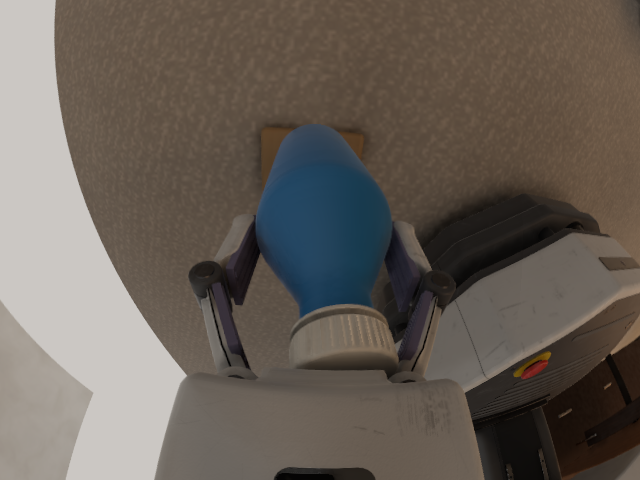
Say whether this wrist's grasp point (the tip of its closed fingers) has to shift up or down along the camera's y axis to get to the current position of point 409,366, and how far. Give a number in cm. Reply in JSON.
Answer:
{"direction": "down", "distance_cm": 3.9}

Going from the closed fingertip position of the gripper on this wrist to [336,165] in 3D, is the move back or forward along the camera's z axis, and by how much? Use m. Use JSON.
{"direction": "back", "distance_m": 0.023}

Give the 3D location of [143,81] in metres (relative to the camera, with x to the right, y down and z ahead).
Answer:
(-0.244, -0.219, 0.251)

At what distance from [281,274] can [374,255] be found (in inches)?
1.49

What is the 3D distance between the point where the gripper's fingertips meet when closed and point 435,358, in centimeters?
21.7

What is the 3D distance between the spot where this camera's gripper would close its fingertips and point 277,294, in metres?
0.373

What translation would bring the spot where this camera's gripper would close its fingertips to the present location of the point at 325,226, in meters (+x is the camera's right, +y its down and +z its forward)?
(0.000, -0.008, -0.041)

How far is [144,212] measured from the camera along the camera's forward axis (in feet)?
1.238

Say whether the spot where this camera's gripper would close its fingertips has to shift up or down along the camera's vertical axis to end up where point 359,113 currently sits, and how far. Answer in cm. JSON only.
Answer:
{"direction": "up", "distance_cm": 16.0}

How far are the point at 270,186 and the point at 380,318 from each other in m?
0.079

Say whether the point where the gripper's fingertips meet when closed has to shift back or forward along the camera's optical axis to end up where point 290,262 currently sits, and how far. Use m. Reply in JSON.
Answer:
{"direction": "back", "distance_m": 0.040}

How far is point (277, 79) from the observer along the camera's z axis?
0.267m

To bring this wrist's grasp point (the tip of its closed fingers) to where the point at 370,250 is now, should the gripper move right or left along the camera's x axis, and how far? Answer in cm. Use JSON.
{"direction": "right", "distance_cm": 1.8}

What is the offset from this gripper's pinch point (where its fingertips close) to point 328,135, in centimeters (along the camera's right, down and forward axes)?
(0.5, -7.9, 4.2)

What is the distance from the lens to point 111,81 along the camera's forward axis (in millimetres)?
241

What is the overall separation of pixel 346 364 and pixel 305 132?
6.83 inches

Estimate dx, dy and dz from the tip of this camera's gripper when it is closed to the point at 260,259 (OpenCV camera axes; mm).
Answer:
(-103, 31, 297)

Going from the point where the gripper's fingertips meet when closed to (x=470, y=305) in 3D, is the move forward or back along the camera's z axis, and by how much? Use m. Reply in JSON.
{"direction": "forward", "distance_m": 0.108}

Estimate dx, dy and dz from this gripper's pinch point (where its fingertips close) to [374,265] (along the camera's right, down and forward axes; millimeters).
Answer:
(19, 7, -38)

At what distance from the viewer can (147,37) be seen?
0.700 ft
